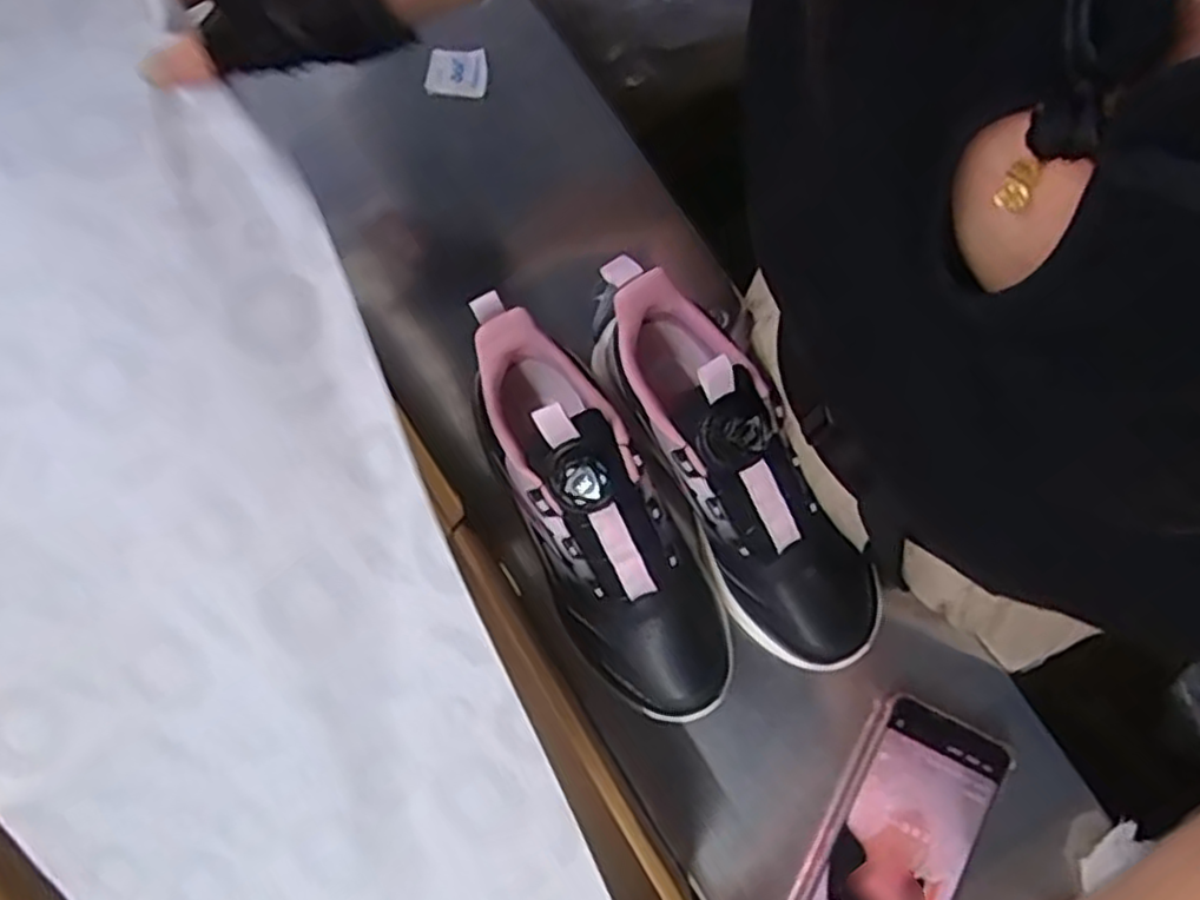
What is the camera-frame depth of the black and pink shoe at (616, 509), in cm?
47.0
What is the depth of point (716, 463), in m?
0.436
